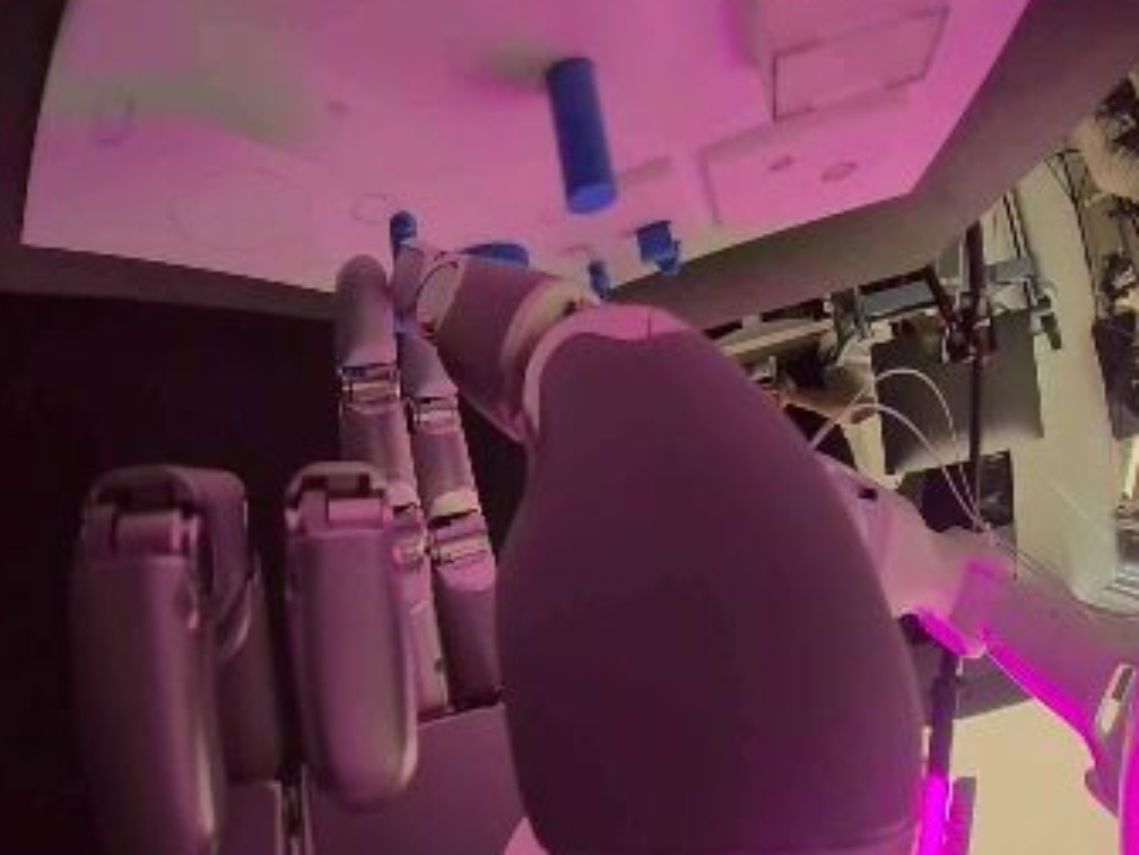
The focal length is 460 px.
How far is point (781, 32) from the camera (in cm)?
11.3
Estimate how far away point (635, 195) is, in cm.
22.5
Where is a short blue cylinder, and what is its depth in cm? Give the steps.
Location: (571, 83)
Edge pixels: (565, 63), (595, 213)
Apparent span = √((595 - 565)² + (213 - 63)²) = 153 px
Actual span ≈ 4.2 cm
Depth = focal length × actual span / apparent span = 460 × 4.2 / 153 = 12.6 cm
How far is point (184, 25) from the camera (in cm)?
7.9
